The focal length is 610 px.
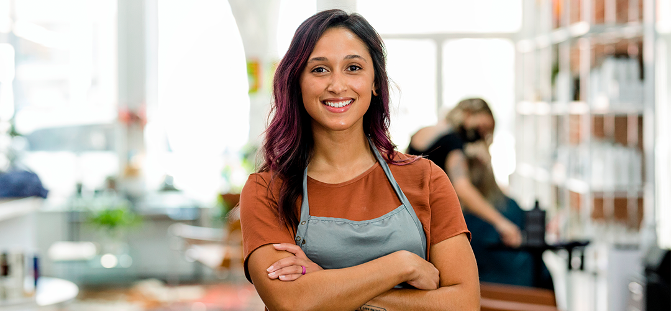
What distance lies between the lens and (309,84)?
132cm

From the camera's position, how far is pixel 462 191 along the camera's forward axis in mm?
3520

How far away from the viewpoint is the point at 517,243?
312cm

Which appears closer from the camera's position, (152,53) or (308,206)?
(308,206)

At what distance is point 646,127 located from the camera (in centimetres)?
330

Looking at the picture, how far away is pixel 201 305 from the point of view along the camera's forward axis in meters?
5.43

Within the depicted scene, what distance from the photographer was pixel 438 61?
22.5 feet

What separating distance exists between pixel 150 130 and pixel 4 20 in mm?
1691

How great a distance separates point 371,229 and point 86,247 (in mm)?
5489

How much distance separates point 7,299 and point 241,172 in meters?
3.34

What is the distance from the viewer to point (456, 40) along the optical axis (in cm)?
685

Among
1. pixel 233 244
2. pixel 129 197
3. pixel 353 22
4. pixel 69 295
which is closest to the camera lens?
pixel 353 22

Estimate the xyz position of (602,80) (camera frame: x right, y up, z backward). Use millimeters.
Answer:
(1570, 439, -3590)

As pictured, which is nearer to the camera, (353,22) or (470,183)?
(353,22)

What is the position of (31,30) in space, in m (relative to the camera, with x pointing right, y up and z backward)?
(-3.05, 1.25, -6.14)

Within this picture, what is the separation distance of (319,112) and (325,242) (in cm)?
28

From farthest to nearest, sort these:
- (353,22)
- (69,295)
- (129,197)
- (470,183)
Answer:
(129,197), (470,183), (69,295), (353,22)

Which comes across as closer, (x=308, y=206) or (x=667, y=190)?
(x=308, y=206)

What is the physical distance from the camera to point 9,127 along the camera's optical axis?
4637 millimetres

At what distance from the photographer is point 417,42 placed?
6.85 m

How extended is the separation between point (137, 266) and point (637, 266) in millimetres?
4750

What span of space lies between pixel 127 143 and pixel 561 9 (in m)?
4.36

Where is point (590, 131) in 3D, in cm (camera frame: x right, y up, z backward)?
(155, 15, -372)
